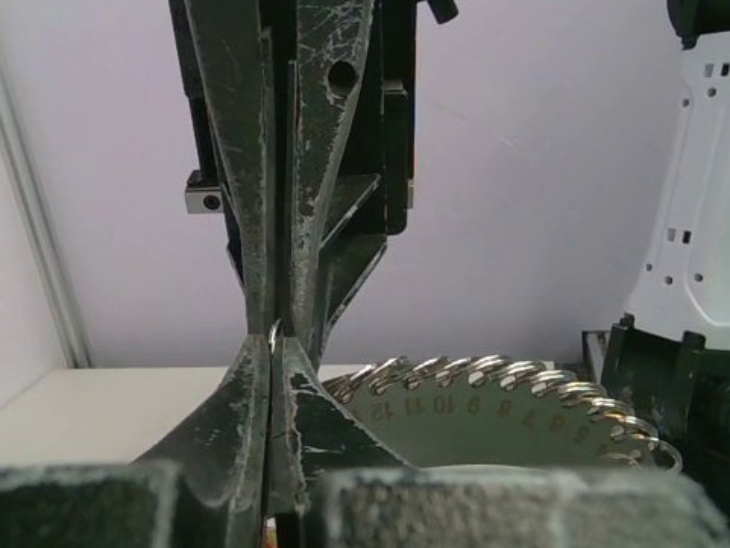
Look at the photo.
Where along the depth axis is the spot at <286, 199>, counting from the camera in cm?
16.4
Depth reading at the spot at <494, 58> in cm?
73.0
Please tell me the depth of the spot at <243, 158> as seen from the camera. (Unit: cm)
16.6
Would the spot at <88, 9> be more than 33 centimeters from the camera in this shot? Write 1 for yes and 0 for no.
1
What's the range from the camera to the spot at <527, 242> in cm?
79.2
